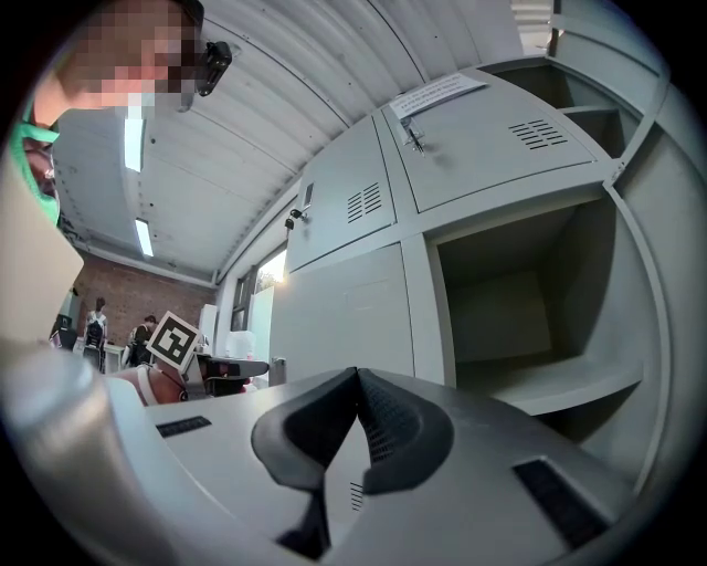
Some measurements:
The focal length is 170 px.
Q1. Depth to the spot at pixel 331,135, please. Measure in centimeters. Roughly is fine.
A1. Estimated at 119 centimeters.

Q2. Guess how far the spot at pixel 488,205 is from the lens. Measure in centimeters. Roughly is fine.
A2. I'd estimate 14 centimeters.

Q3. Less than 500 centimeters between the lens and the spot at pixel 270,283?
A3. yes

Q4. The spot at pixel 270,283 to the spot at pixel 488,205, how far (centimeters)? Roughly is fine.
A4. Around 262 centimeters, point to point.

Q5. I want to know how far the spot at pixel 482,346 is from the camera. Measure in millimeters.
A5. Looks like 413 millimeters.

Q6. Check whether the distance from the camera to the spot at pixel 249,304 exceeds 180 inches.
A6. no

